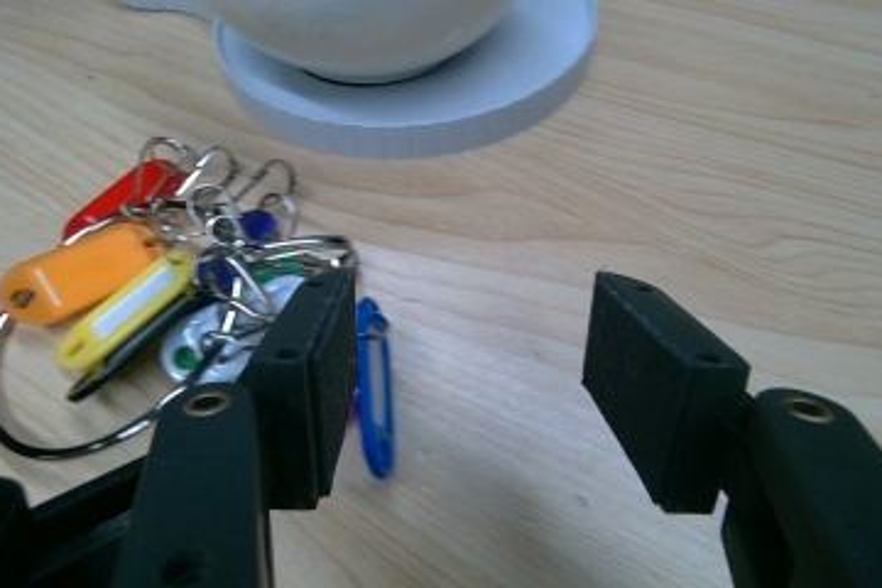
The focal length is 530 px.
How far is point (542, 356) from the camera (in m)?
0.15
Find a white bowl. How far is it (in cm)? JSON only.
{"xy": [356, 42], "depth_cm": 16.9}
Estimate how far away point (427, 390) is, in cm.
15.1
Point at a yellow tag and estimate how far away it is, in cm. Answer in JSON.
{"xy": [118, 317], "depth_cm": 15.0}
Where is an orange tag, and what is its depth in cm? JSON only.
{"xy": [62, 282], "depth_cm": 15.8}
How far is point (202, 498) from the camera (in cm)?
5.5
